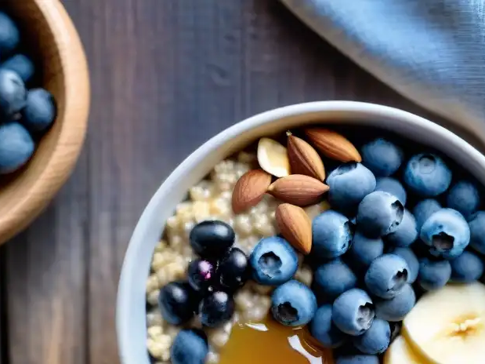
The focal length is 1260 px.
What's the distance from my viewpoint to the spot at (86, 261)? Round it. 46 cm
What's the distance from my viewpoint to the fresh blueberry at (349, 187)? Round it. 40 cm
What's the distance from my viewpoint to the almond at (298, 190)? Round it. 41 cm
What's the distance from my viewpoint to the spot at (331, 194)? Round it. 41 cm
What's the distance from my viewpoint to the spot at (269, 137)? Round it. 42 cm
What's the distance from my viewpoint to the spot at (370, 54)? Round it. 45 cm
